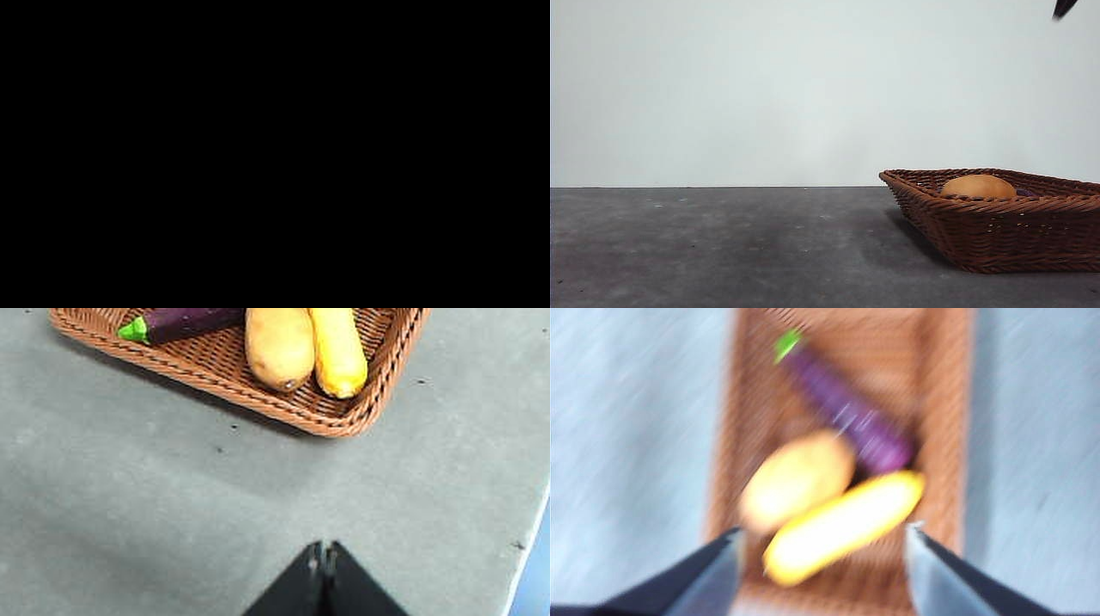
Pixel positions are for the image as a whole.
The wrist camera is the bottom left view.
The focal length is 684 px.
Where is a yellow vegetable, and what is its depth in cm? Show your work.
Pixel: (337, 329)
Edge pixels: (313, 335), (356, 329)
Apparent size = sqrt((356 - 313)^2 + (335 - 329)^2) = 43 px
Real size ≈ 3.7 cm
Distance from the camera = focal length * real size / apparent size = 684 * 3.7 / 43 = 58.9 cm
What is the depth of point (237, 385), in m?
0.533
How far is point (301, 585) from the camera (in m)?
0.108
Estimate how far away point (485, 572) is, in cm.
50.8
